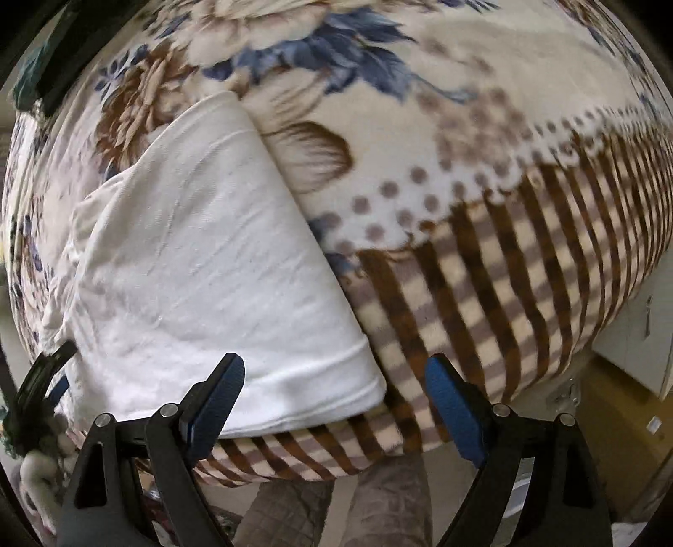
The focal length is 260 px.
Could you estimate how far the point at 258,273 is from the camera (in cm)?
16.9

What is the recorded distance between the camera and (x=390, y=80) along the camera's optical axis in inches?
6.10

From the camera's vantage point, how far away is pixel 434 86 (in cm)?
15.2

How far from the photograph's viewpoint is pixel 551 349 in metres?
0.179

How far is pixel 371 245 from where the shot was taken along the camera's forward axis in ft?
0.603

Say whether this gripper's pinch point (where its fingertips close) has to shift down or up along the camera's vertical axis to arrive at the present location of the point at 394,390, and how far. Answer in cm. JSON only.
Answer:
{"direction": "down", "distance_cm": 5.1}

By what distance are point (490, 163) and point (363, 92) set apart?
0.113 meters

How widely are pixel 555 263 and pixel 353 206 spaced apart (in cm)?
18.5

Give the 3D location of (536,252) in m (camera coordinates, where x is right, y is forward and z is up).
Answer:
(0.169, 0.168, 0.028)

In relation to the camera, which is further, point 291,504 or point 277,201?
point 291,504

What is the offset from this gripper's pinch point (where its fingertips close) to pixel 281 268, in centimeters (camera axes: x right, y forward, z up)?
(-3.6, 3.9, 4.7)

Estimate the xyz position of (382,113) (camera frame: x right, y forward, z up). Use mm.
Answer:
(36, 163, 129)

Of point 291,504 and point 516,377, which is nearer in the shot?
point 516,377

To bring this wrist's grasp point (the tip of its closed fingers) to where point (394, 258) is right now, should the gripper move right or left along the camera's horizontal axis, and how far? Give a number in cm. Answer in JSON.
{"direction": "right", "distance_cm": 4.2}

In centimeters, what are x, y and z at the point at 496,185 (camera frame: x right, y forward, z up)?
(12.6, 16.3, 7.8)

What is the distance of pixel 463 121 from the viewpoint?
156mm

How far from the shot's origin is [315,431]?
213 mm

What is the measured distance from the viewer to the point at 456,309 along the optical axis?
0.604 ft

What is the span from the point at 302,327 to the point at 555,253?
0.729 feet

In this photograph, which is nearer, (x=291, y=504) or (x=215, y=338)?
(x=215, y=338)

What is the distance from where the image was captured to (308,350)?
17.7 centimetres

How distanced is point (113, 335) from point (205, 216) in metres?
0.183

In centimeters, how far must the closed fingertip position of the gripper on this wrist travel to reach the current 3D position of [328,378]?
5.7

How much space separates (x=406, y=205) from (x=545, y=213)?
0.424ft

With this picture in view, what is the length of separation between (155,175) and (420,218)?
20.5 cm
